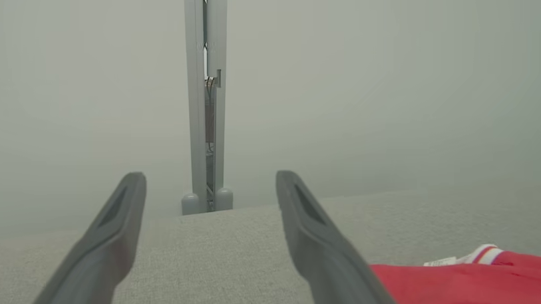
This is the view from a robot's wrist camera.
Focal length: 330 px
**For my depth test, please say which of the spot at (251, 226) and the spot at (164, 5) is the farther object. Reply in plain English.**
Measured from the camera, the farther of the spot at (251, 226) and the spot at (164, 5) is the spot at (164, 5).

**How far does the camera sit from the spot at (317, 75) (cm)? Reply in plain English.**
The estimated depth of the spot at (317, 75) from the camera is 69.5 centimeters.

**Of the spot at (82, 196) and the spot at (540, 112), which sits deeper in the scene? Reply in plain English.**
Between the spot at (82, 196) and the spot at (540, 112), the greater distance from the camera belongs to the spot at (540, 112).

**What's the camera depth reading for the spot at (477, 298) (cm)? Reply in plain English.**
The camera is separated from the spot at (477, 298) by 22.6 centimeters.

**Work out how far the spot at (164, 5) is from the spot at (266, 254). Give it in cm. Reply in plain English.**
The distance separating the spot at (164, 5) and the spot at (266, 254) is roughly 44.6 centimeters.

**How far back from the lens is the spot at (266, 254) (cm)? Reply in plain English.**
The spot at (266, 254) appears at a camera distance of 34.7 centimeters.

